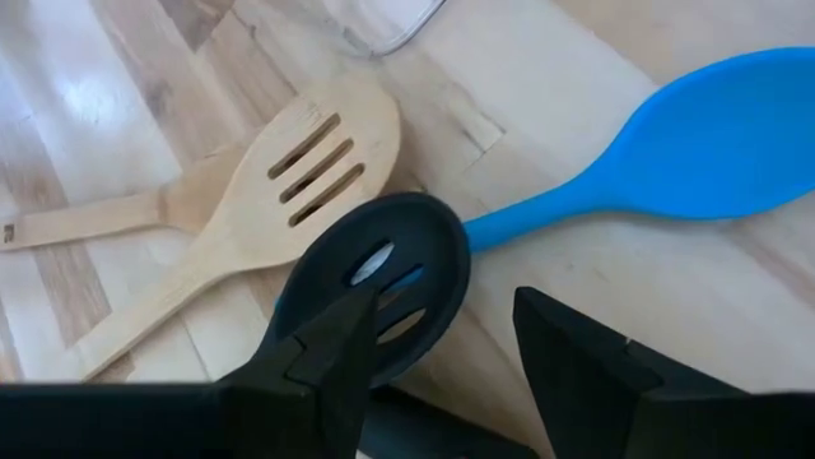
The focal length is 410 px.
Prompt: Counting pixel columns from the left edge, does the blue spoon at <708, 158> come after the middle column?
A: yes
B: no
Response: A

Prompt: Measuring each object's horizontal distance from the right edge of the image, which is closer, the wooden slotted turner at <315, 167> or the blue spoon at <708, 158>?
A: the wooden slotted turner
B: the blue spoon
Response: B

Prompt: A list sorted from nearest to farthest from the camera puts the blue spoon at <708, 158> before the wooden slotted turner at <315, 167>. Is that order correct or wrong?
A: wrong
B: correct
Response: B

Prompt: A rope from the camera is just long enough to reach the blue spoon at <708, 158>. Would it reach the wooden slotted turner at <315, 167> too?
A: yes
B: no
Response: B

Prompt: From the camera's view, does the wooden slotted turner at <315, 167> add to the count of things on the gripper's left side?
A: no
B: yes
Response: B

